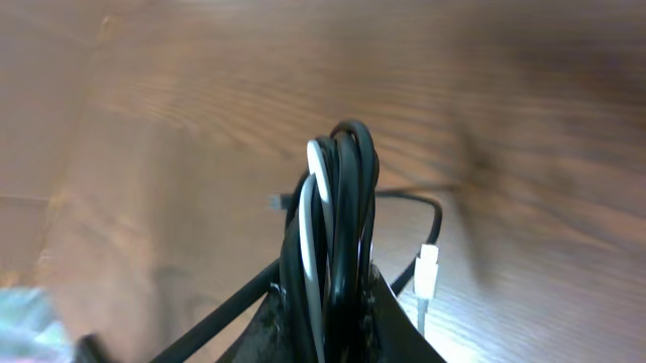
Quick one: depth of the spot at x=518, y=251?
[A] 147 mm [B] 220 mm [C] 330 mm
B

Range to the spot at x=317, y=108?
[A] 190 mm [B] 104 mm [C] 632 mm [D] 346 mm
D

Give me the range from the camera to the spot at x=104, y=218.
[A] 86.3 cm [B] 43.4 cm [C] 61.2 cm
C

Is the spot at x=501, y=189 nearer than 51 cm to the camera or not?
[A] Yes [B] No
A

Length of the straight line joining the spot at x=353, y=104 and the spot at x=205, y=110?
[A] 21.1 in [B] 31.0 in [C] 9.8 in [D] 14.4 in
C

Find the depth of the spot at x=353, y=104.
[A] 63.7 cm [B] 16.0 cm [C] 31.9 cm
C

